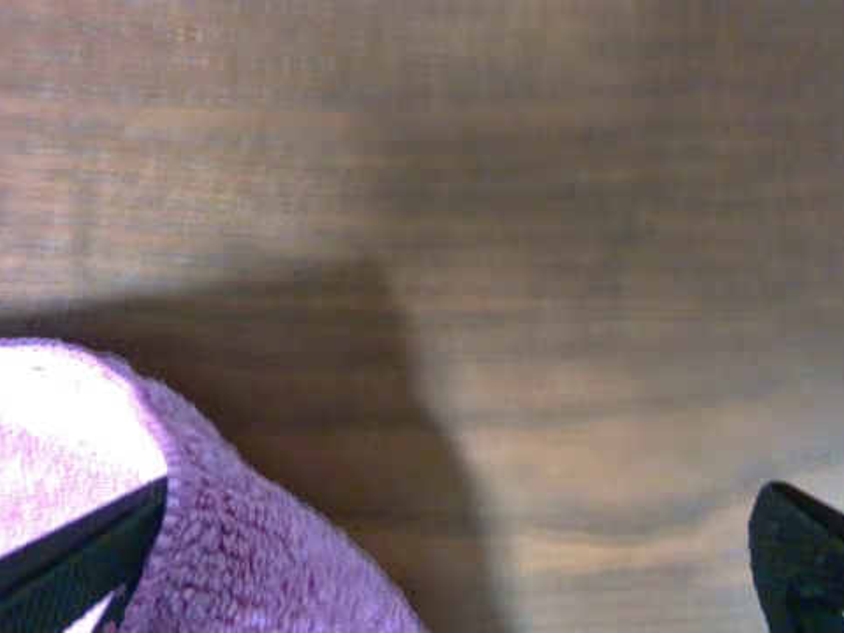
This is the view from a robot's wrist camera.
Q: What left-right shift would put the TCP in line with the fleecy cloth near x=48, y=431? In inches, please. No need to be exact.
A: Left by 4 inches
